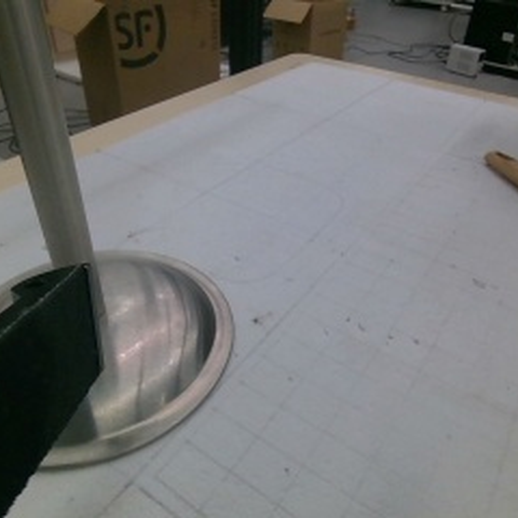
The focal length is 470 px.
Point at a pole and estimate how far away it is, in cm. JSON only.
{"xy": [37, 130], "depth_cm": 17.7}
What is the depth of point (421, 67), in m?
3.06
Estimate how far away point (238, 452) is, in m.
0.20
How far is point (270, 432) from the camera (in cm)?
21.0
